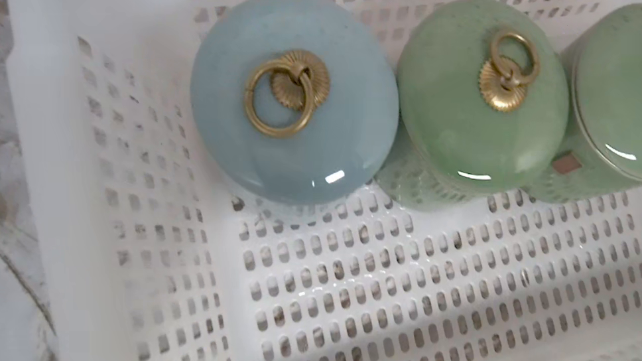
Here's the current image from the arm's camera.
Operator: how wide would u say the blue tea canister at (x=296, y=110) is
[A] 12.2 cm
[B] 7.5 cm
Robot: [B]
